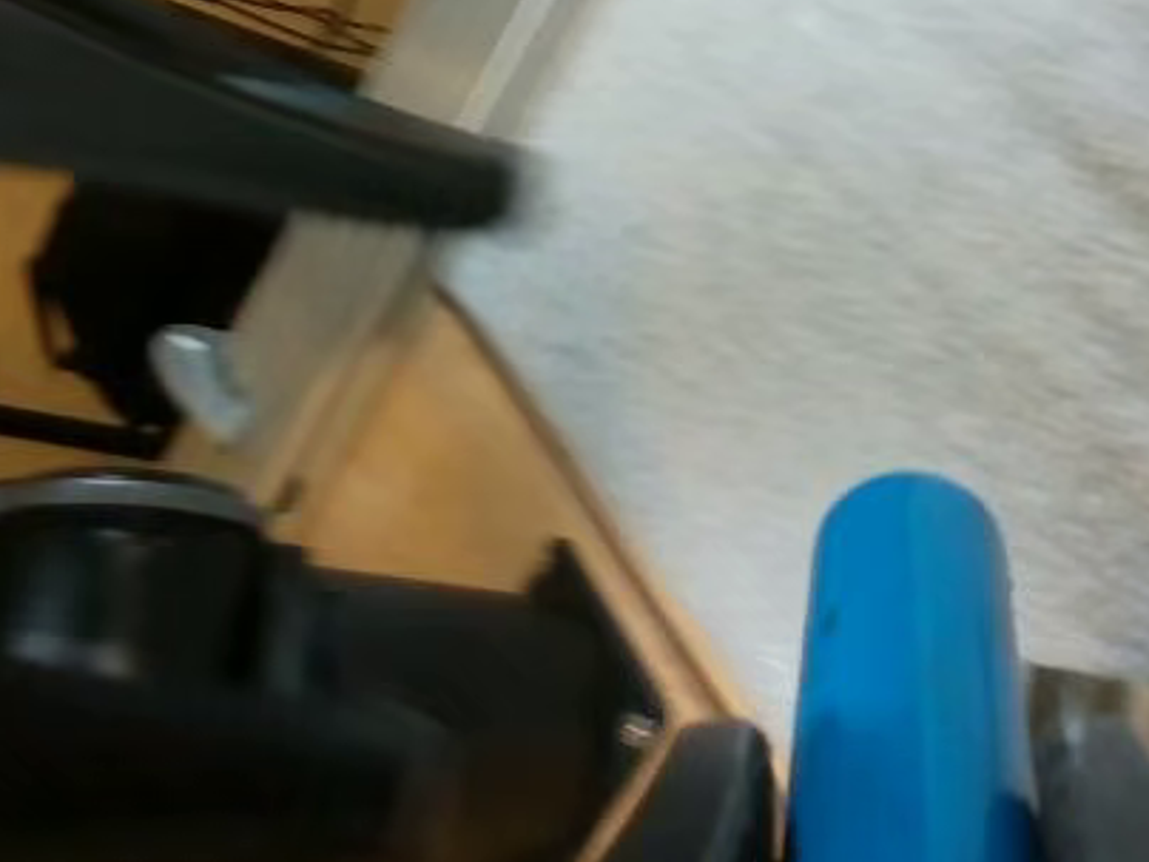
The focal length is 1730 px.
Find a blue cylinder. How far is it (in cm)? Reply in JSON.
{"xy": [911, 795], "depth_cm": 10.5}
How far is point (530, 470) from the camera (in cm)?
51.6
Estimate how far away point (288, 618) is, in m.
0.38
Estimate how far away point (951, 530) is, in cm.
13.9
